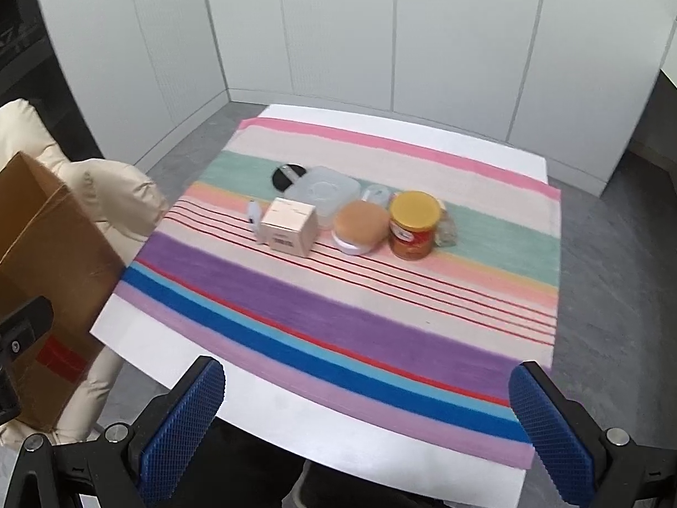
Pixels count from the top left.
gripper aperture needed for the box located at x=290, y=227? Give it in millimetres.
Somewhere near 68 millimeters.
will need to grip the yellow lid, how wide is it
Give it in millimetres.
About 57 millimeters.
